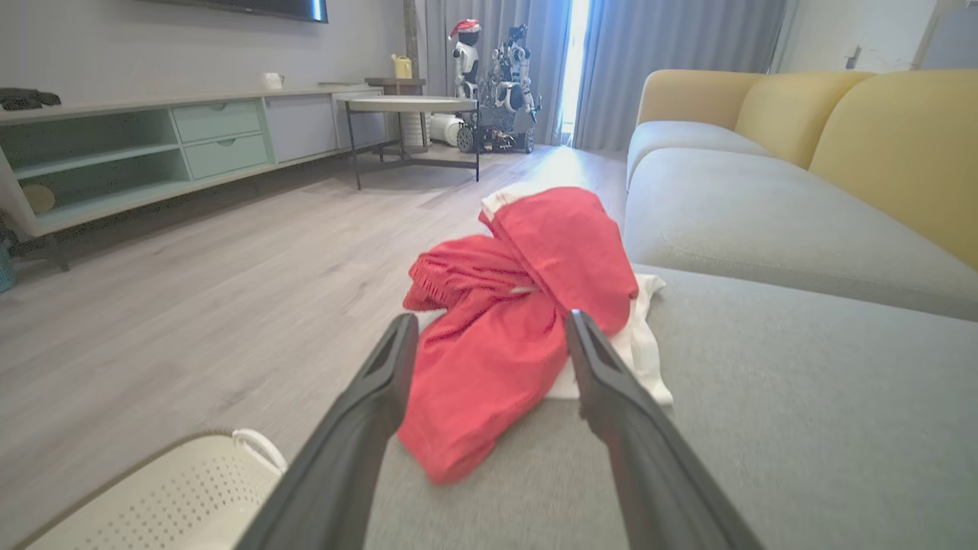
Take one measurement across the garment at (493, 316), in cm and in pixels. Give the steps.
Physical size ≈ 14.3 cm
Endpoints: (431, 250), (553, 380)
Size in pixels = √((553 − 431)² + (380 − 250)²) = 178 px
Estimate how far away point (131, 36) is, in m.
1.51
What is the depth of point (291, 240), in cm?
148.6
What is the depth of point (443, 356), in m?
0.27
